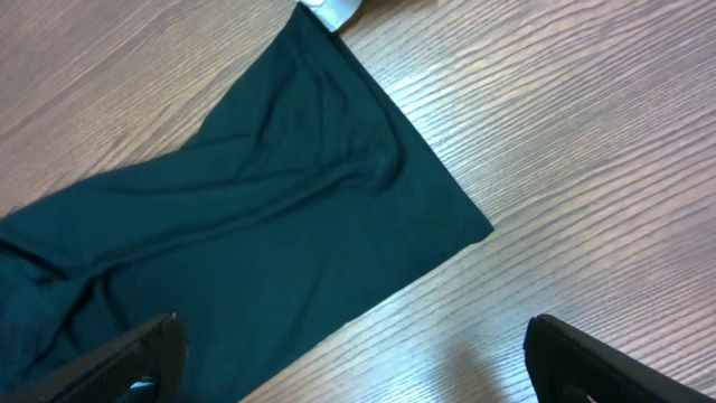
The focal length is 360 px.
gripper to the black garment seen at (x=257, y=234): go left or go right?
The answer is left.
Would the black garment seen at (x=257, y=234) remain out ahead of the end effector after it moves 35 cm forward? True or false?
false
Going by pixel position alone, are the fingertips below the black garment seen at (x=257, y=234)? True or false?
True.
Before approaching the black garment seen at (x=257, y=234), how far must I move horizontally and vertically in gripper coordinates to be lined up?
The gripper should go 10.9 cm to the left and 13.1 cm down.
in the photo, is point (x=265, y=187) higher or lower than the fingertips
Point (x=265, y=187) is higher in the photo.
